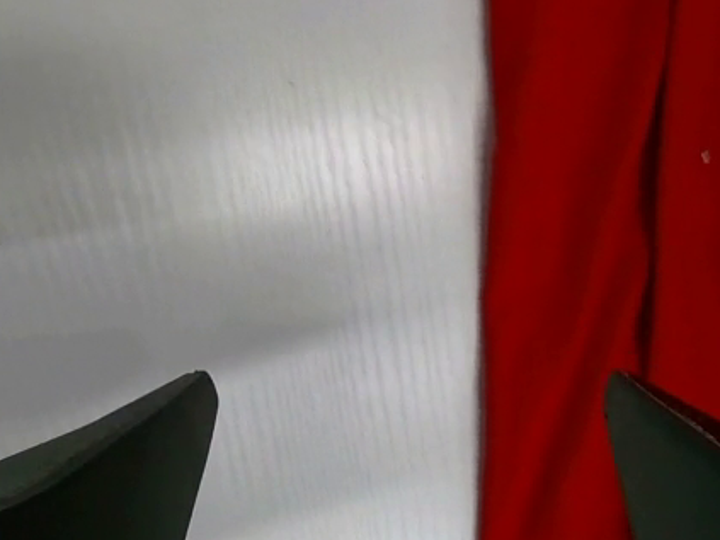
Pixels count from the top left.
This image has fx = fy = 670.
Question: Depth check: is the point at 176,217 in front of the point at 674,242 from the camera's point of view?
Answer: yes

Question: Does the point at 46,317 sit beyond the 18 inches mark from the camera?
Answer: no

Question: What is the distance between the point at 176,217 and the point at 674,242, measured point to point (inches)? Leave out the unit.
Answer: 6.8

